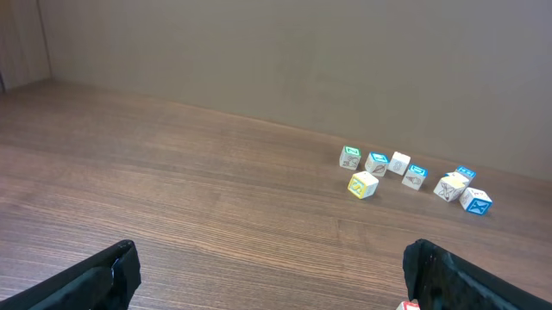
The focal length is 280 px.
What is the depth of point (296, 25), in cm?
52.7
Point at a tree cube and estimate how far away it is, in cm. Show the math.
Position in the image: (363, 184)
Edge pixels: (355, 196), (370, 174)
Span in the image = √((370 − 355)² + (196 − 174)²) = 27 px
Real span ≈ 4.0 cm
Distance = focal length × real span ÷ span in the image = 280 × 4.0 ÷ 27 = 41.5 cm
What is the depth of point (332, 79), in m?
0.57
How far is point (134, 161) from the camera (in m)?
0.41
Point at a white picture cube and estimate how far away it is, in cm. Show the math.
Position in the image: (417, 173)
Edge pixels: (410, 187), (420, 167)
Span in the image = √((420 − 410)² + (187 − 167)²) = 22 px
Real span ≈ 3.9 cm
Distance = focal length × real span ÷ span in the image = 280 × 3.9 ÷ 22 = 49.6 cm
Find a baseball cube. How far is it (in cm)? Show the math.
Position in the image: (376, 164)
Edge pixels: (367, 161), (386, 167)
Span in the image = √((386 − 367)² + (167 − 161)²) = 20 px
Real span ≈ 3.6 cm
Distance = focal length × real span ÷ span in the image = 280 × 3.6 ÷ 20 = 50.4 cm
